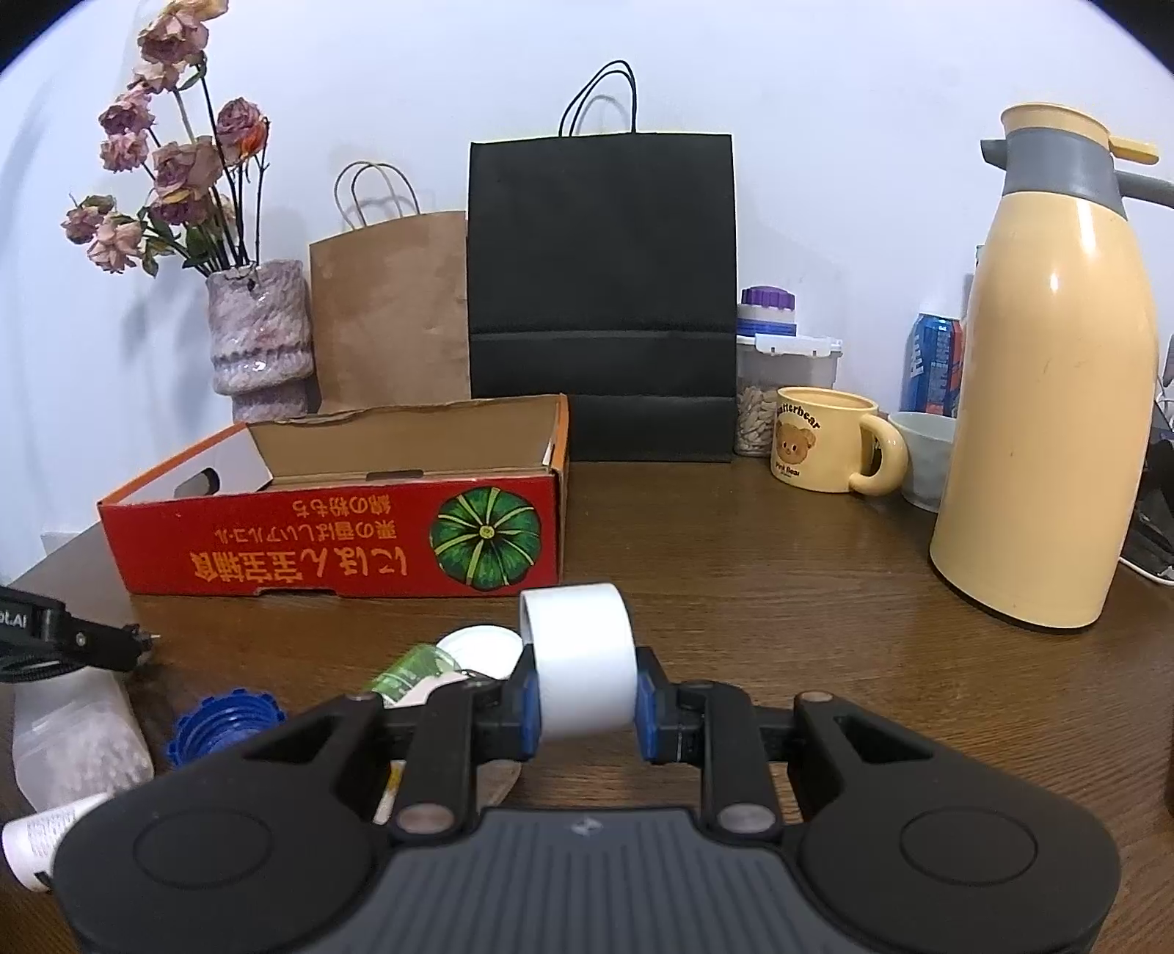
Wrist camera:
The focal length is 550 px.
Comparing how far the white tape roll @ (577, 627) and the cream thermos jug are from the camera, the nearer is the white tape roll.
To fit around the white tape roll @ (577, 627), the fingers should spread 1 inch.
The red box @ (446, 498) and the white tape roll @ (577, 627) sit about 7 inches from each other.
The red box has a depth from the camera of 11 inches.
